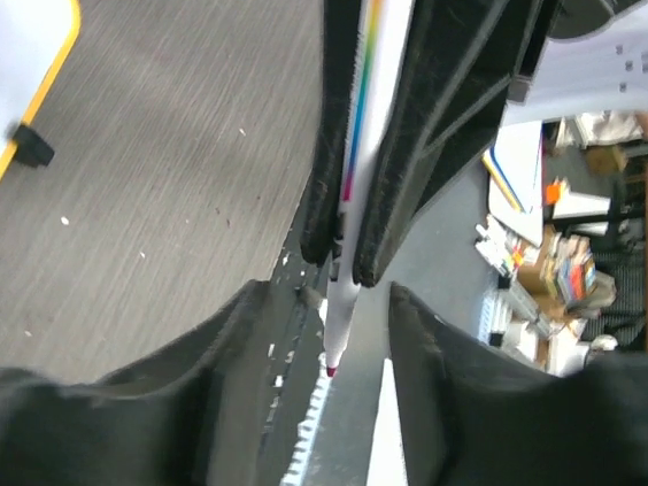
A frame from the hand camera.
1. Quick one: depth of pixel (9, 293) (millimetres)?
301
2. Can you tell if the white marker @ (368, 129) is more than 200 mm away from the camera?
Nope
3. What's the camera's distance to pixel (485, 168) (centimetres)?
85.7
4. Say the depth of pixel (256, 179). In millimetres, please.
458
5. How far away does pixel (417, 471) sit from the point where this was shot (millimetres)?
93
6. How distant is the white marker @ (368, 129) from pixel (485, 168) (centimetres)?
81.1
